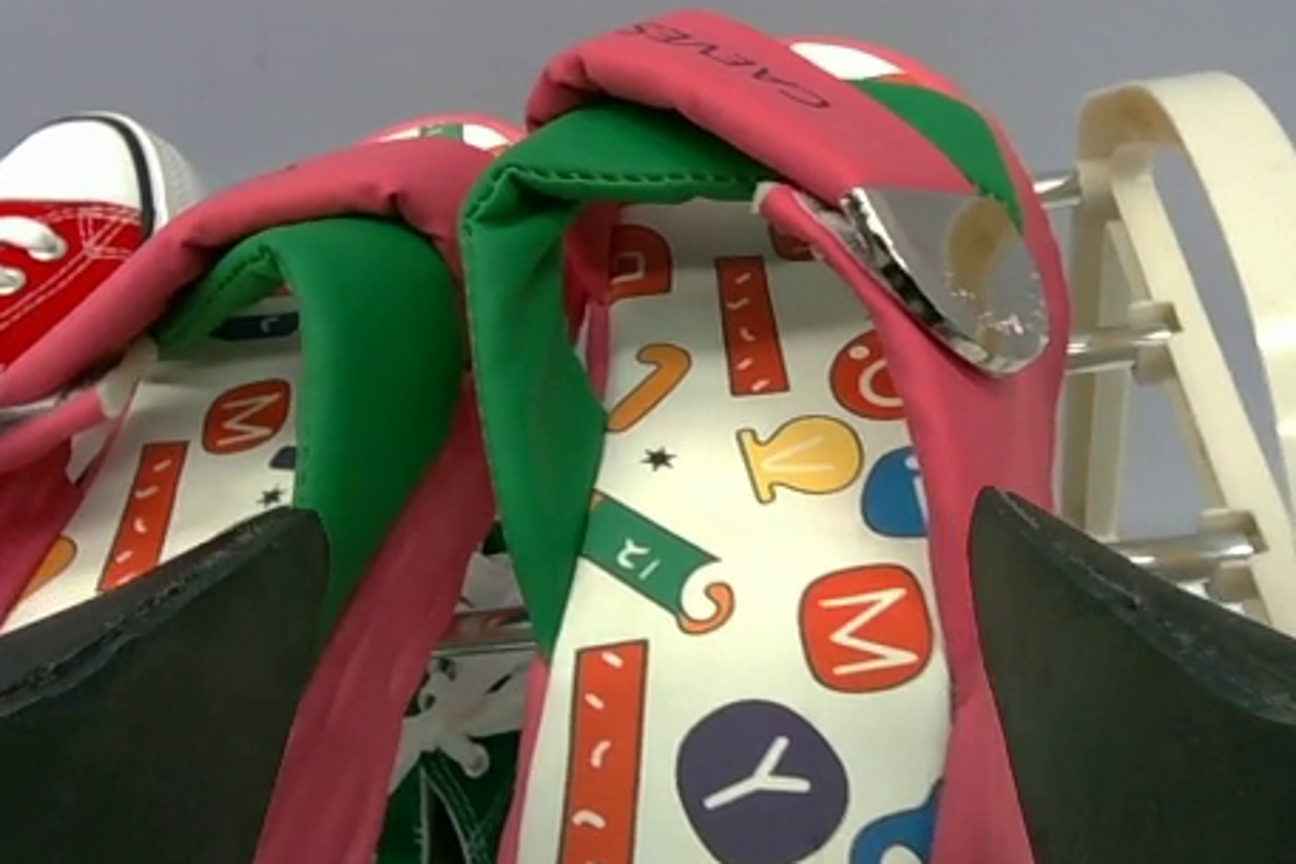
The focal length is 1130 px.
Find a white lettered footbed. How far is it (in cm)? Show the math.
Position in the image: (743, 734)
Opposite edges: (566, 611), (944, 675)
Apparent size = √((944 − 566)² + (675 − 611)²) = 383 px
Physical size ≈ 6.1 cm
Distance from the camera = focal length × physical size ÷ apparent size = 1130 × 6.1 ÷ 383 = 18.0 cm
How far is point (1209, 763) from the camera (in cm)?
8.2
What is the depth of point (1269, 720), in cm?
7.5
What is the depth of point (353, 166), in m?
0.215
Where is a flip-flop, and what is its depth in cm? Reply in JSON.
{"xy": [768, 854], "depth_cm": 15.2}
